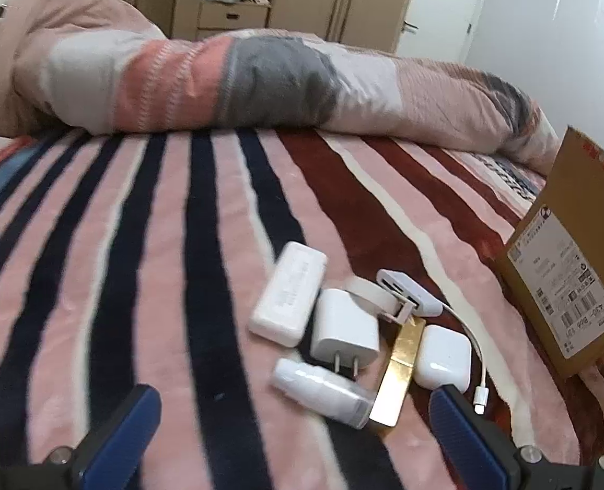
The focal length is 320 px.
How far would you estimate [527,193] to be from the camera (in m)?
0.598

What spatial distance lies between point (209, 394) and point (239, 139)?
40.0 cm

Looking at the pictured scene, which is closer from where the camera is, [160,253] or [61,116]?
[160,253]

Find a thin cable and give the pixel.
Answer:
(478, 350)

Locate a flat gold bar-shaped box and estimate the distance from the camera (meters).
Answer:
[398, 373], 0.182 meters

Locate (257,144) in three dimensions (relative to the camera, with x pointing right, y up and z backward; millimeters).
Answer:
(-65, 154, -465)

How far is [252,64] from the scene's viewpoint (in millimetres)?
441

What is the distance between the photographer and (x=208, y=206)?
0.303 meters

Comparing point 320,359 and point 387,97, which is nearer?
point 320,359

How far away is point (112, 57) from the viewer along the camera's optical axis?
356 millimetres

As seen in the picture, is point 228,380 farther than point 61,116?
No

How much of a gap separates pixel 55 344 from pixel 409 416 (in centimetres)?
23.8

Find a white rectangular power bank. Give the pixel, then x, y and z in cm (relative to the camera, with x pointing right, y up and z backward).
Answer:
(289, 299), at (-0.8, -3.6, -21.1)

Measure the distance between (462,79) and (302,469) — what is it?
933 mm

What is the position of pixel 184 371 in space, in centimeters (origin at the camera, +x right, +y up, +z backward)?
(-7.0, -7.3, -17.0)

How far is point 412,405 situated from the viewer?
0.178 metres

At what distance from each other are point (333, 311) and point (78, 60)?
502mm

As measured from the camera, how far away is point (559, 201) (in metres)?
0.222

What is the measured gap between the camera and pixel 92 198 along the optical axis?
0.957 ft

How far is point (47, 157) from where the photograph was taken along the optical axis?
14.10 inches

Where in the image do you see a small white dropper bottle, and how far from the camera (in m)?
[323, 391], 0.163 m
